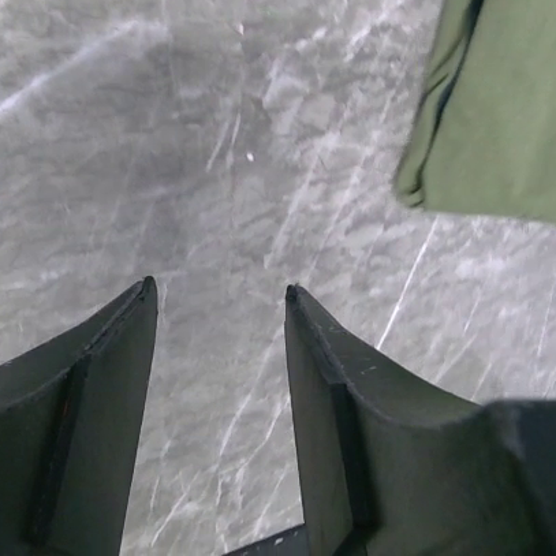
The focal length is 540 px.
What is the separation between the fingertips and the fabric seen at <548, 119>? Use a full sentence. The fabric seen at <548, 119> sits 25.7 cm from the gripper's fingertips.
